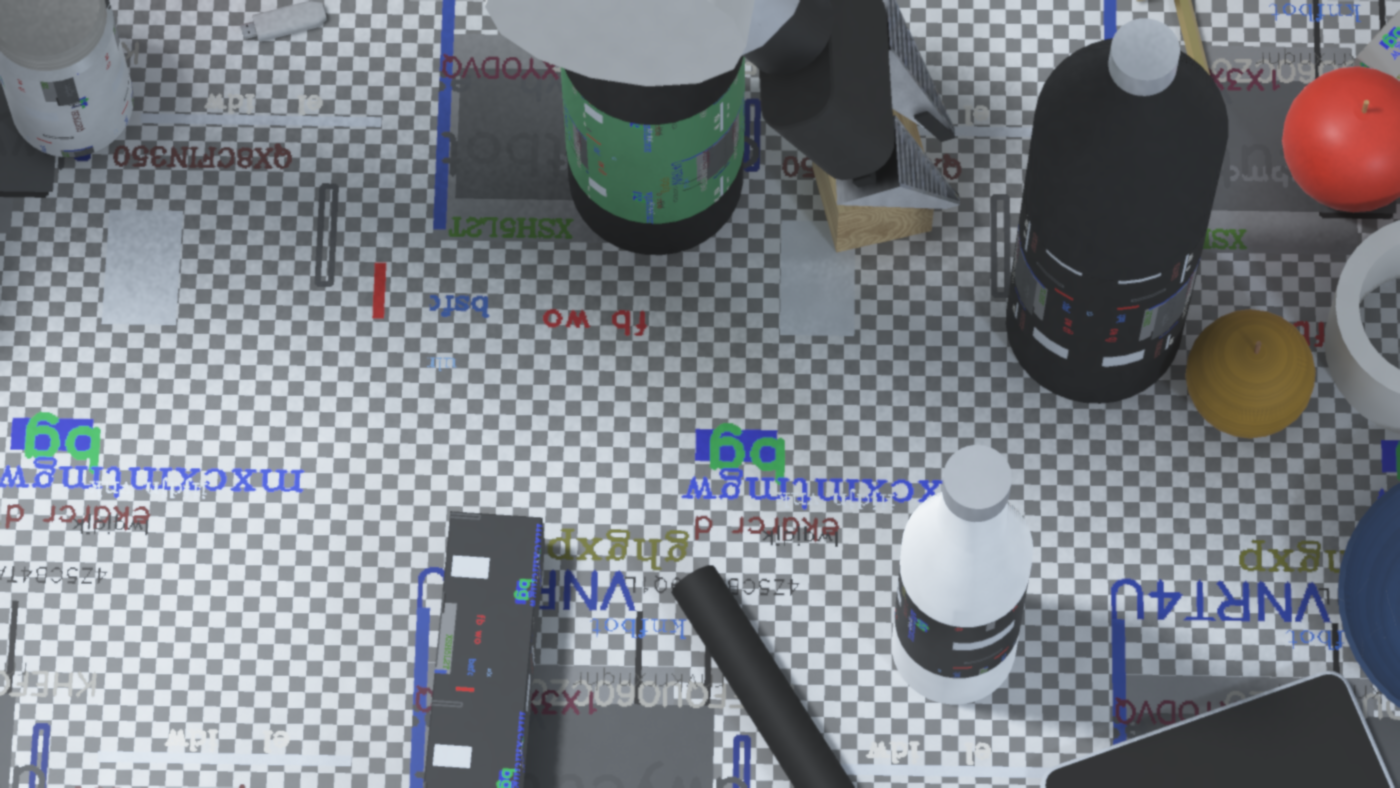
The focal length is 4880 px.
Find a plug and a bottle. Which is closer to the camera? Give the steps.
Plug: pixel (284, 21), depth: about 247.5 cm
Bottle: pixel (962, 582), depth: about 220.5 cm
Comparison: 220.5 < 247.5
Closer: bottle
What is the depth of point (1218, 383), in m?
2.355
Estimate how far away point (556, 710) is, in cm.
234.7
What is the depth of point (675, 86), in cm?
225.5
